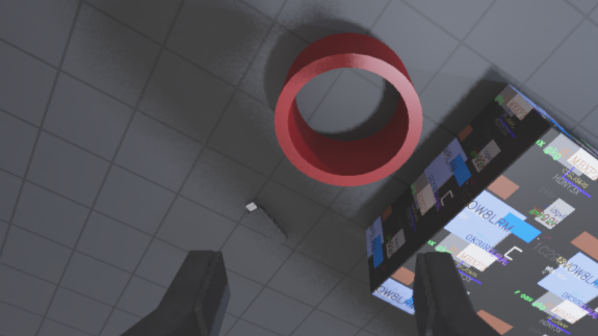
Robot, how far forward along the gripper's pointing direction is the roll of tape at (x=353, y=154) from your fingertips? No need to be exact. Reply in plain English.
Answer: Measured along the approach axis, the fingertips are short of the roll of tape by 147 millimeters.
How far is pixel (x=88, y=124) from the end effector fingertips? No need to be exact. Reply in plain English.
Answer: The gap from the gripper tips to pixel (x=88, y=124) is around 252 millimeters.
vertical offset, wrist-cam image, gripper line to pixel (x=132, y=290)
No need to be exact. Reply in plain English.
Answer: The vertical component of pixel (x=132, y=290)'s offset from the gripper axis, in the wrist image, is 212 millimeters down.
